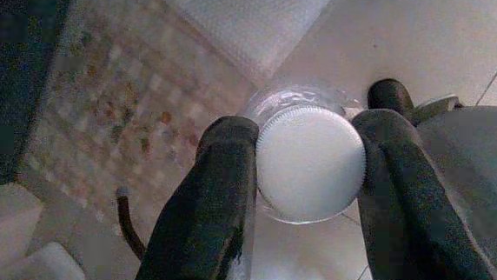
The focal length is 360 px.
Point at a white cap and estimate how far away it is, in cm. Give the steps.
Pixel: (309, 149)
Endpoints: (311, 106), (311, 221)
Size in the image = 221 - 106 = 115 px
Physical size ≈ 2.9 cm
Depth = focal length · physical size / size in the image = 360 · 2.9 / 115 = 9.1 cm
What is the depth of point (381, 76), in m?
0.60
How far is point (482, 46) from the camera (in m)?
0.56
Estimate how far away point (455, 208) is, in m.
0.06
